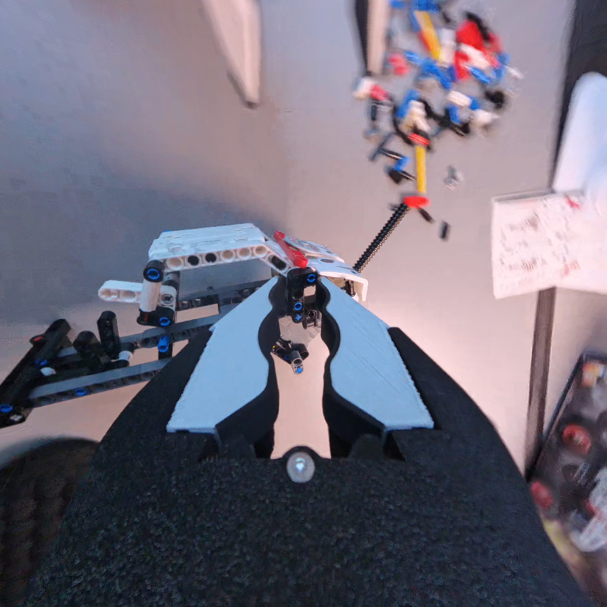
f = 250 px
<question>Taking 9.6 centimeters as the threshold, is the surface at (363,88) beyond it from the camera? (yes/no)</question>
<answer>yes</answer>
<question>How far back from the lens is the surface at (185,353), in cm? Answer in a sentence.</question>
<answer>Along the camera's viewing axis, the surface at (185,353) is 8.4 centimeters out.</answer>
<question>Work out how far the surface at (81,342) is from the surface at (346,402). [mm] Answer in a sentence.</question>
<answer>The actual distance between the surface at (81,342) and the surface at (346,402) is close to 137 millimeters.</answer>
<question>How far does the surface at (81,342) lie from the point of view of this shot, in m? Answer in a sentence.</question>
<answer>The surface at (81,342) appears at a camera distance of 0.128 meters.</answer>
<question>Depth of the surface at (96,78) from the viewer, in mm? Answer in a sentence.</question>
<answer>Relative to the camera, the surface at (96,78) sits at a depth of 170 millimeters.</answer>
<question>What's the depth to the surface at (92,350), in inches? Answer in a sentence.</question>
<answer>In this image, the depth of the surface at (92,350) is roughly 5.1 inches.</answer>
